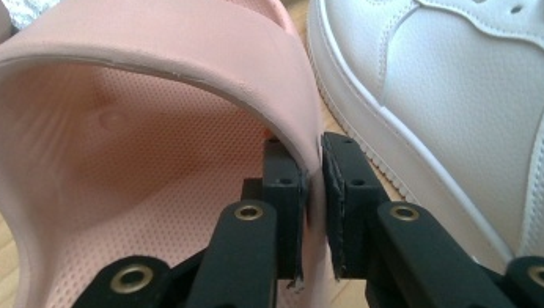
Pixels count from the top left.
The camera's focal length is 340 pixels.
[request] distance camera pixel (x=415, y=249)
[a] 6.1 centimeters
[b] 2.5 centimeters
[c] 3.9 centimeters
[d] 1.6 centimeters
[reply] [a]
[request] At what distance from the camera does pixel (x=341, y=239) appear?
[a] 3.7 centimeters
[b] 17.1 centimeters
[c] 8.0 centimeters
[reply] [c]
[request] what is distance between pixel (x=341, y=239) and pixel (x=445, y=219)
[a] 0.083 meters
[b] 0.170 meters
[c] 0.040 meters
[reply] [a]
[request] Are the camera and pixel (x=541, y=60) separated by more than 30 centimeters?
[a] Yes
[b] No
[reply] [b]
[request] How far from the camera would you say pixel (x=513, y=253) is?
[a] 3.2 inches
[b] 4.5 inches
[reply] [b]
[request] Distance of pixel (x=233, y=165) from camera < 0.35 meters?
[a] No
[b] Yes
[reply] [b]
